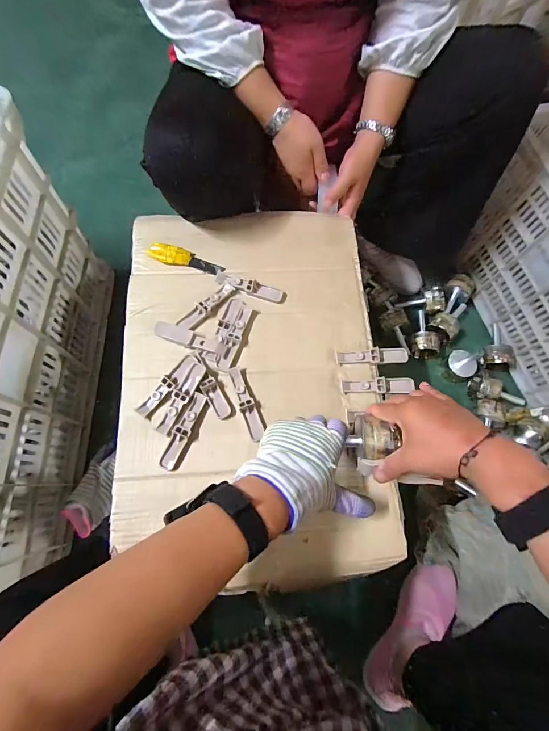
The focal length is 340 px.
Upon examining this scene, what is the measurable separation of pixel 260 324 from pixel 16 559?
1.646ft

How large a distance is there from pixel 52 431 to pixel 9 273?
0.865 feet

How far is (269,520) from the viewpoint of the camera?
0.291 m

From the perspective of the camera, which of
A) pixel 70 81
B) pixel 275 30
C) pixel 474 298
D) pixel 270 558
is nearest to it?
pixel 270 558

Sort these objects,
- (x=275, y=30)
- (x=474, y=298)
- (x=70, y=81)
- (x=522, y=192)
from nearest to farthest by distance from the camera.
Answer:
(x=275, y=30)
(x=522, y=192)
(x=474, y=298)
(x=70, y=81)

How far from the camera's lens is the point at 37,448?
563mm

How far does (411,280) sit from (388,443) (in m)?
0.556

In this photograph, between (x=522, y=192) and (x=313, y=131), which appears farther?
(x=522, y=192)

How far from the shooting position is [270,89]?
1.648 feet

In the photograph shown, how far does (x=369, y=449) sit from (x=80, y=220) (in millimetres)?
1502

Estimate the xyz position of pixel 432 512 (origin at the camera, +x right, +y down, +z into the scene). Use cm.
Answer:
(28.9, 26.8, 62.8)

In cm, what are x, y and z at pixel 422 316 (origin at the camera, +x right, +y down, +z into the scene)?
(33.7, -11.1, 78.3)

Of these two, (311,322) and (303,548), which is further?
(311,322)

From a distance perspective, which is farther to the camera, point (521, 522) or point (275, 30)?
point (275, 30)

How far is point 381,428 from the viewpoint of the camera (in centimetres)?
38.5

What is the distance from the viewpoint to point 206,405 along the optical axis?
44.1cm

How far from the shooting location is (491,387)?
705 millimetres

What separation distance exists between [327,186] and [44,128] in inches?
49.36

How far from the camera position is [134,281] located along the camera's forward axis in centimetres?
49.4

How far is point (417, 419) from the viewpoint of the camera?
33.4 centimetres

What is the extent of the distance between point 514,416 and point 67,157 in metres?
1.638

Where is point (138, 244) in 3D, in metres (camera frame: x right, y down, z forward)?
(-0.203, -0.180, 0.512)

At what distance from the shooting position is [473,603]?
0.593 m
